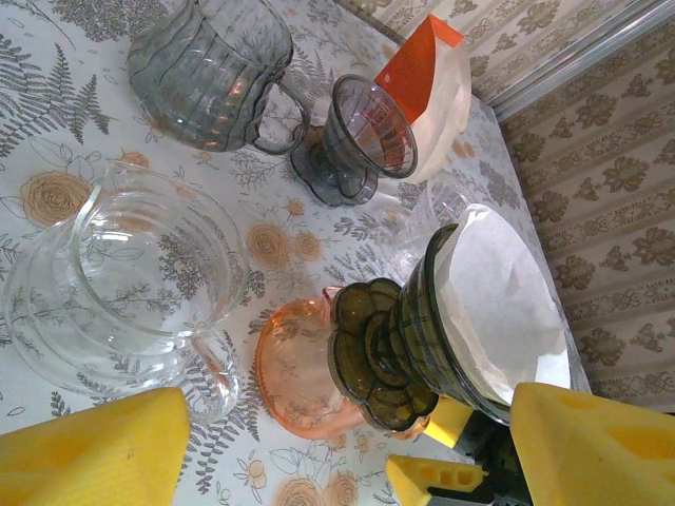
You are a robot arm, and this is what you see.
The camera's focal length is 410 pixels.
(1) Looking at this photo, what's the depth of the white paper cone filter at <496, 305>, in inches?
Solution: 8.4 in
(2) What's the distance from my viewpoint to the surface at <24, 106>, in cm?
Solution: 25.5 cm
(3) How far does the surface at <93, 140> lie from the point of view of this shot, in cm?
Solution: 27.5 cm
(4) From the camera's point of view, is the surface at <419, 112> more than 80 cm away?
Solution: no
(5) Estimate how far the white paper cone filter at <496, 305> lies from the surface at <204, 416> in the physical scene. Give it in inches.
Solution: 7.5 in
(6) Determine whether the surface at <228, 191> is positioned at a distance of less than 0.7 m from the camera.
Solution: yes
